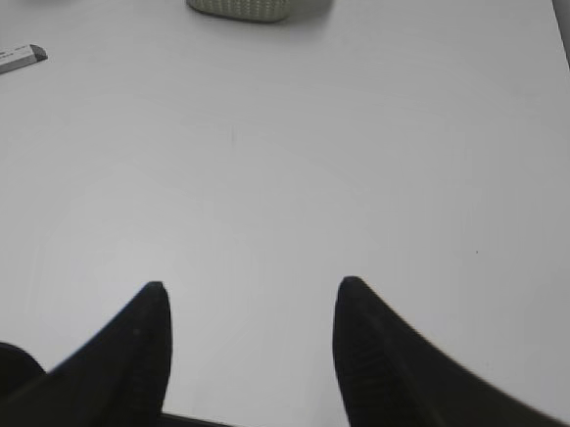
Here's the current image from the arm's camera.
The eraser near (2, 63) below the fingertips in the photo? No.
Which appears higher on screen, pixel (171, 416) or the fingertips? In the shot, the fingertips appear higher than pixel (171, 416).
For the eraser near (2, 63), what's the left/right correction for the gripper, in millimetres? Estimate: 224 mm left.
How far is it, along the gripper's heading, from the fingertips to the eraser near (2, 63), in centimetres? About 36.7 cm.
